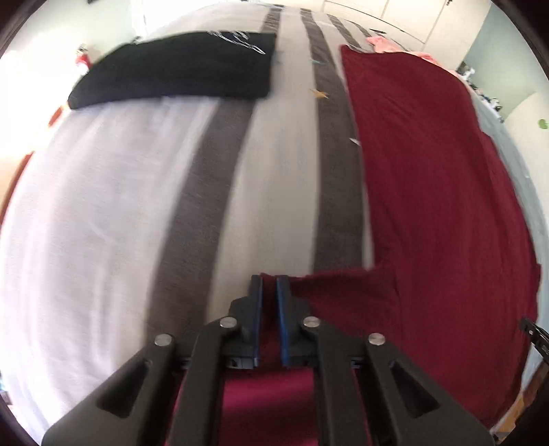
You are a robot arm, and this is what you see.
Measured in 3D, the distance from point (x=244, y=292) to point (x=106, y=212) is twelve centimetres.
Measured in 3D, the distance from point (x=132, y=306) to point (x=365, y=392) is fourteen centimetres.
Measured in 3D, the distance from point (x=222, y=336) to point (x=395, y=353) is six centimetres.
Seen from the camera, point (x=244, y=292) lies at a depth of thirteen centimetres.
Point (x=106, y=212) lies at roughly thirteen centimetres from the camera.
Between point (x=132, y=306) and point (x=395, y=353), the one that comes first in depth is point (x=395, y=353).
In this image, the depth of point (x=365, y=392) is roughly five centimetres.
